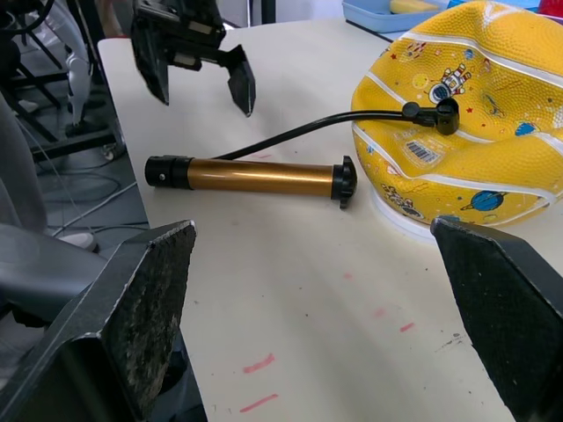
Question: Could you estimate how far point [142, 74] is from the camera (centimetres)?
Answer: 27.3 cm

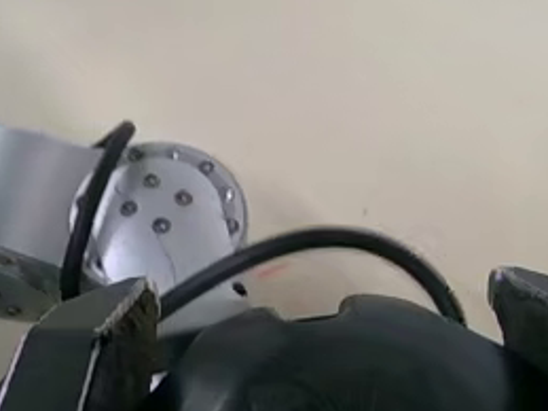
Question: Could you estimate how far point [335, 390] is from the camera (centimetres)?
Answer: 7.5 cm

